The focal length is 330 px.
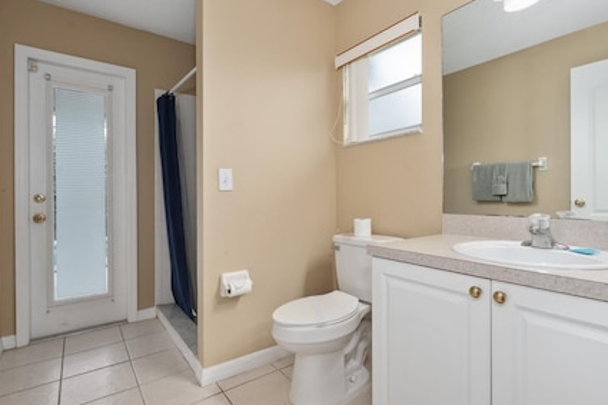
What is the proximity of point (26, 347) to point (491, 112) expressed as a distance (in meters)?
3.17

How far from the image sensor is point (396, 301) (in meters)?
1.19

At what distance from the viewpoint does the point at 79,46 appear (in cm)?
255

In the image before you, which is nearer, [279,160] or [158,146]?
[279,160]

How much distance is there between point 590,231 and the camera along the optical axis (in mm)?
1148

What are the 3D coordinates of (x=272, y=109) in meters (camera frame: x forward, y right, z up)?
(2.03, -0.18, 0.58)

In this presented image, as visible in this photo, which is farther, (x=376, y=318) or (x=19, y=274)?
(x=19, y=274)

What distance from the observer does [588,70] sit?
1.15 m

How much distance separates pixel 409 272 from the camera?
3.74 feet

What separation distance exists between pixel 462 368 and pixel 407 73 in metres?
1.55

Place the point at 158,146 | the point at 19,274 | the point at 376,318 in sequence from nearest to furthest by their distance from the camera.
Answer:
the point at 376,318, the point at 19,274, the point at 158,146

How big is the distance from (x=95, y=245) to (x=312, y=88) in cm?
205

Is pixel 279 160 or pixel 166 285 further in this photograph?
pixel 166 285

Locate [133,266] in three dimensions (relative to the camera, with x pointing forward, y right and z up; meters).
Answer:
(2.72, -1.35, -0.51)

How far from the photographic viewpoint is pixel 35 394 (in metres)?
1.77

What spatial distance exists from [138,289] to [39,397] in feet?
3.41

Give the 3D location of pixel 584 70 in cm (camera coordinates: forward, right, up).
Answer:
(116, 106, 50)

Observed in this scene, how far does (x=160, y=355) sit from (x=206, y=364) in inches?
20.5

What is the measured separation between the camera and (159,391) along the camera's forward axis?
1.76m

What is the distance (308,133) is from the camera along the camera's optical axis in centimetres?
219

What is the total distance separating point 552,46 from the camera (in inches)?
49.6

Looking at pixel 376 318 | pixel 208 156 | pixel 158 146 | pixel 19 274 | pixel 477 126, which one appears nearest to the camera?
pixel 376 318

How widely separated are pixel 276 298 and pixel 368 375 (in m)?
0.69
